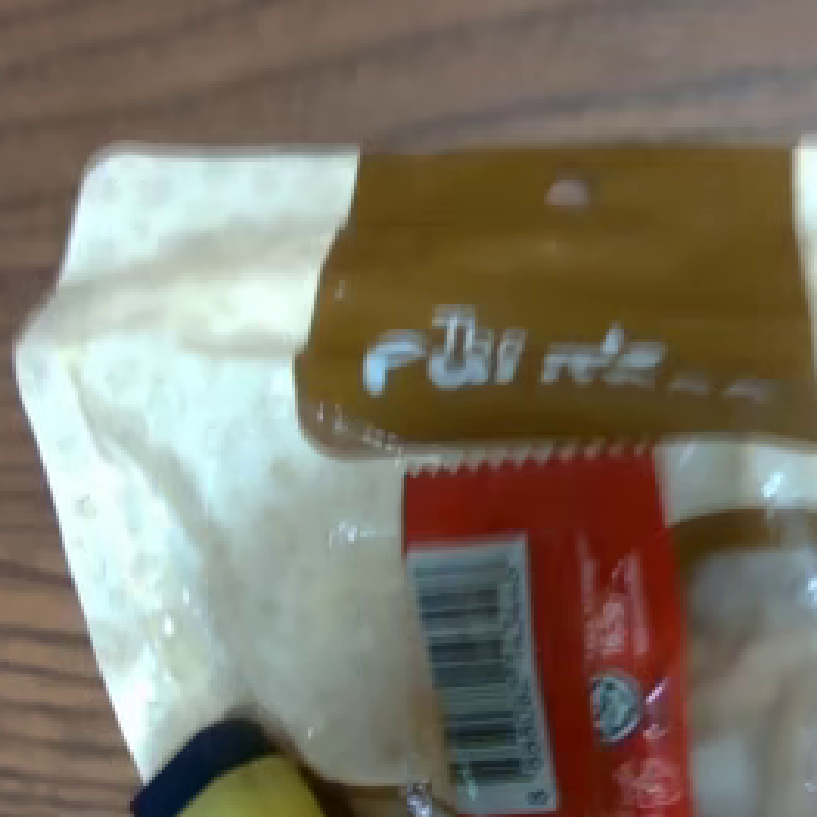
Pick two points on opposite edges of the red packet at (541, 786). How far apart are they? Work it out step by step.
Physical span ~ 2.7 cm
Opposite edges: (456, 795), (688, 771)
Span in the image = sqrt((688 - 456)**2 + (795 - 771)**2) = 233 px
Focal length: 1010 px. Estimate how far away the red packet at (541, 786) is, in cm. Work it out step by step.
Distance from the camera = focal length * physical span / span in the image = 1010 * 2.7 / 233 = 11.7 cm
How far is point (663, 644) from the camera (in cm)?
11.4
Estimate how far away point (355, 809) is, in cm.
13.0
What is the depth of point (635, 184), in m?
0.155
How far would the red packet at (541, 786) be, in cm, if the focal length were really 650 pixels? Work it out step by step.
Distance from the camera = focal length * physical span / span in the image = 650 * 2.7 / 233 = 7.5 cm
